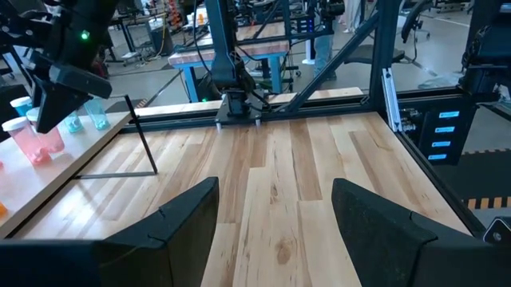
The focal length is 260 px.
1. The pink bottle seen at column 17, row 127 is to the right of the end effector, true?
no
2. What's the approach distance from the fingertips to the pink bottle seen at column 17, row 127? A rough figure will do.
about 222mm
